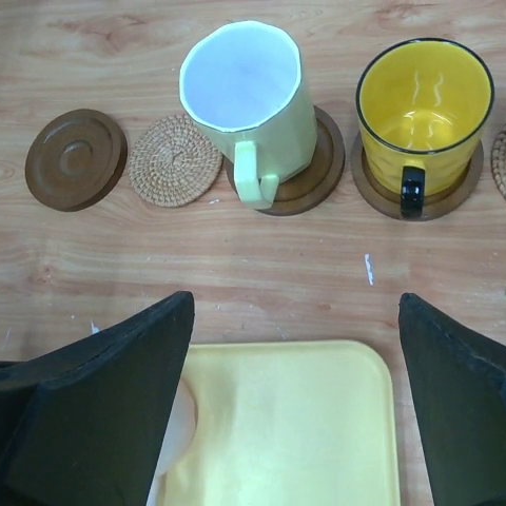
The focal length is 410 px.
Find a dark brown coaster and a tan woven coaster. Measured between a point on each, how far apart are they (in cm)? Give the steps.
Dark brown coaster: at (75, 163), depth ≈ 41.3 cm
Tan woven coaster: at (173, 162), depth ≈ 39.4 cm
Offset across the image ≈ 10.7 cm
Depth offset = 41.3 - 39.4 = 1.9 cm
Distance = √(offset across the image² + depth offset²) = √(10.7² + 1.9²) = 10.9 cm
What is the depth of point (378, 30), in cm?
39.7
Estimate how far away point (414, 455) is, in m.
0.30
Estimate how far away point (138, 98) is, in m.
0.43
